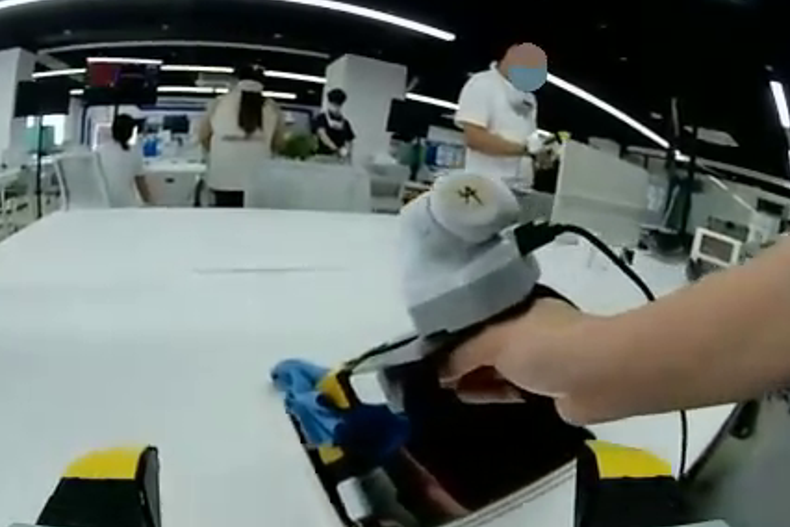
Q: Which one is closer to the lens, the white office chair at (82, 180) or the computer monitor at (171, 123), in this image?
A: white office chair
